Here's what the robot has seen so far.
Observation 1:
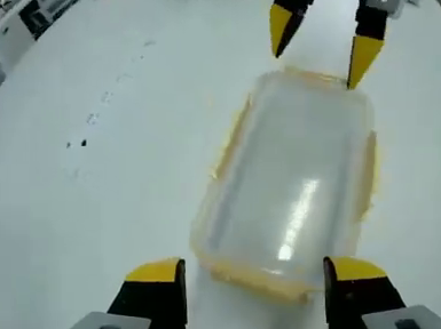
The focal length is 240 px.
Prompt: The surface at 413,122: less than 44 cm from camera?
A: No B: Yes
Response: B

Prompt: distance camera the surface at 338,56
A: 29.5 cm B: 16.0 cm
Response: A

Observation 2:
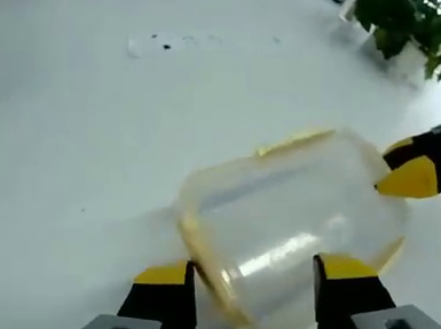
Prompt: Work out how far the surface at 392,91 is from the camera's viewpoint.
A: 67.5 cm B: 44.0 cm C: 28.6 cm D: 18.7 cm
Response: B

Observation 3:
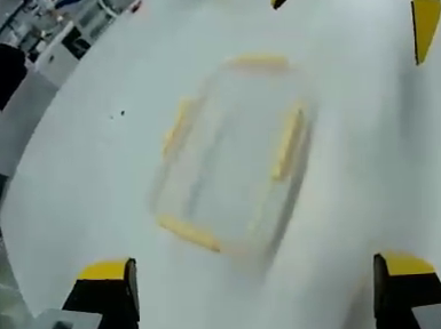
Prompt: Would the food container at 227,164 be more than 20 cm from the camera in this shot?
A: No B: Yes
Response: B

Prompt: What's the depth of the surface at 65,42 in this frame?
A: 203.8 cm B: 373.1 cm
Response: A

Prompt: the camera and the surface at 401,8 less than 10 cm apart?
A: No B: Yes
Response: A

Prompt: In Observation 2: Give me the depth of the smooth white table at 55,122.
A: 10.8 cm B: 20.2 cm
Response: B

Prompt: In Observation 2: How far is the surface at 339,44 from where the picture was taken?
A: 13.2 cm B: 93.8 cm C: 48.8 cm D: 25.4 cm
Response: C

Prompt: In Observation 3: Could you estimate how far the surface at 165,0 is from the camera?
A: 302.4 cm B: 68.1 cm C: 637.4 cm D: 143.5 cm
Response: B

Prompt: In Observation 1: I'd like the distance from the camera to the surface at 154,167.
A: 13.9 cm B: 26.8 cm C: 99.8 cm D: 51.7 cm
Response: B

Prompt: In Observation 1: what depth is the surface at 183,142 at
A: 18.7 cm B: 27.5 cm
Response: B

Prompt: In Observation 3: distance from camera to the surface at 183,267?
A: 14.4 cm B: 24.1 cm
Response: B

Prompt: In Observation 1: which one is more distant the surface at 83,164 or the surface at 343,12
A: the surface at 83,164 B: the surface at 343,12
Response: B

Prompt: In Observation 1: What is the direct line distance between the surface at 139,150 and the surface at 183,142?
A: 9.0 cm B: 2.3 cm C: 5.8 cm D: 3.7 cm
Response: C

